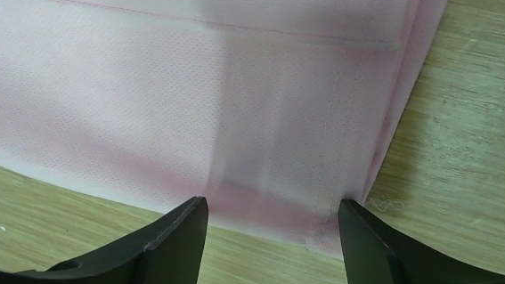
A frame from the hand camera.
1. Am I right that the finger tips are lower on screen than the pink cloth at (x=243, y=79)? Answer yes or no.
Yes.
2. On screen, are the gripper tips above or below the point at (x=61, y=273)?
The gripper tips appear above the point at (x=61, y=273) in the photo.
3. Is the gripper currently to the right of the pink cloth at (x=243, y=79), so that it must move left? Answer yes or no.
Yes
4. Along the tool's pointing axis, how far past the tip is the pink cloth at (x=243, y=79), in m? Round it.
The pink cloth at (x=243, y=79) is 0.03 m ahead.
